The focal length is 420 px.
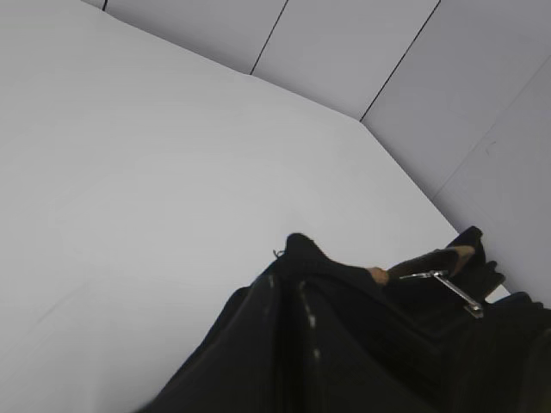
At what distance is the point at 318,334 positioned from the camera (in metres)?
0.085

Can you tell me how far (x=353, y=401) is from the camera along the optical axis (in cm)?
6.4

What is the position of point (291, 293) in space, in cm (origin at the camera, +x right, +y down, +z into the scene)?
(0.3, 2.4, 10.4)

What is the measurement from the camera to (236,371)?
73mm

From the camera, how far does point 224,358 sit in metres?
0.077

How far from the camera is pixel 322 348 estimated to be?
8.0 centimetres

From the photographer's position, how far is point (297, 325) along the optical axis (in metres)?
0.091

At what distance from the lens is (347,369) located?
2.89 inches

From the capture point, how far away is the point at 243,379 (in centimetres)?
7.0

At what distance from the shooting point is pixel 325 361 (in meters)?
0.076

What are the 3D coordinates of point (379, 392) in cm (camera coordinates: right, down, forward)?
(1.6, 3.1, 6.6)
